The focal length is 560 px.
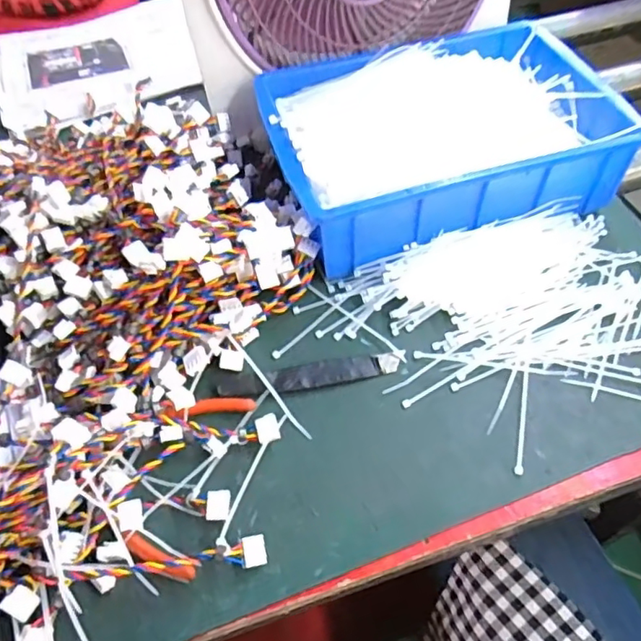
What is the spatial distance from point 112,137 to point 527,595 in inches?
20.71

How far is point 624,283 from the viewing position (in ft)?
1.50

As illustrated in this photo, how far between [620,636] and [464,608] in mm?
122

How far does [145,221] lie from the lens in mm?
443

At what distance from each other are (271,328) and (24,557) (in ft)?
0.73

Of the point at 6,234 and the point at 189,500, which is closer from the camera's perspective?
the point at 189,500

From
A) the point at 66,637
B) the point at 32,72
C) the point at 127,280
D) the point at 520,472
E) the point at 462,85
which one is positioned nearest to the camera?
the point at 66,637

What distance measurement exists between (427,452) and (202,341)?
7.12 inches

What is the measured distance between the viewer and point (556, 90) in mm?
517

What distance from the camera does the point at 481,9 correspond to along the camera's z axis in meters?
0.54

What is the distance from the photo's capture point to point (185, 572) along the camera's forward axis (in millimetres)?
345

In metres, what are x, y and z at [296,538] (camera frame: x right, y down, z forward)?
(-0.015, 0.140, 0.359)

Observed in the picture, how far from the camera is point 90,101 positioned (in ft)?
2.09

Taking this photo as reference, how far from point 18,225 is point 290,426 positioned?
271 millimetres

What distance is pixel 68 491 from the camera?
34.1cm

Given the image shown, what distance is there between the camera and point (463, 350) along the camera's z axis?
16.92 inches

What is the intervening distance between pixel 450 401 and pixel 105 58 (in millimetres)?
609

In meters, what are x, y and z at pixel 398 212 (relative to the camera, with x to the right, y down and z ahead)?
(0.062, -0.085, 0.441)

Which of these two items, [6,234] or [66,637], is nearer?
[66,637]

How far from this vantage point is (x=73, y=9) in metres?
1.23

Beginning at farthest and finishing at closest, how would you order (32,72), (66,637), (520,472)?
(32,72)
(520,472)
(66,637)

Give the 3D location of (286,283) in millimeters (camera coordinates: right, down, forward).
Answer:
(-28, -30, 459)

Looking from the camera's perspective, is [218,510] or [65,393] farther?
[65,393]
